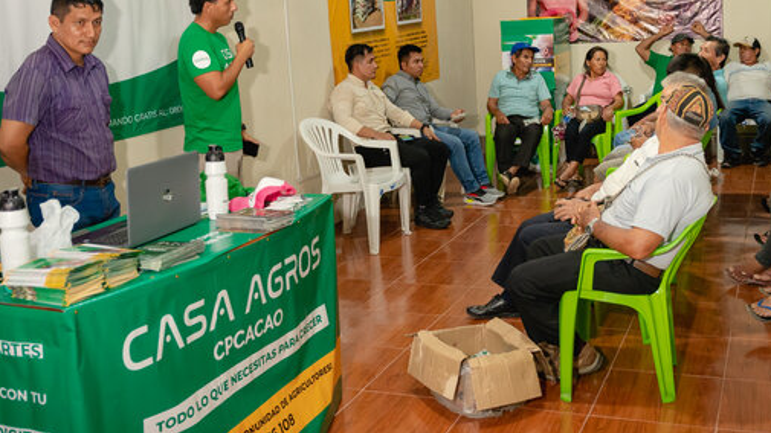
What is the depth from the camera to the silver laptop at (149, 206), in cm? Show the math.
Edges: (74, 238), (200, 203)
Real span parallel to the image plane: about 40.1 cm
Apparent span = sqrt((200 - 74)^2 + (238 - 203)^2) = 131 px
Focal length: about 910 px
Distance = focal length * real span / apparent span = 910 * 40.1 / 131 = 278.6 cm
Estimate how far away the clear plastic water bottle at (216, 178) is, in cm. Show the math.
Edges: (211, 145), (213, 219)
Real span parallel to the image plane: about 25.0 cm
Apparent span = sqrt((213 - 211)^2 + (219 - 145)^2) = 74 px
Distance = focal length * real span / apparent span = 910 * 25.0 / 74 = 307.4 cm
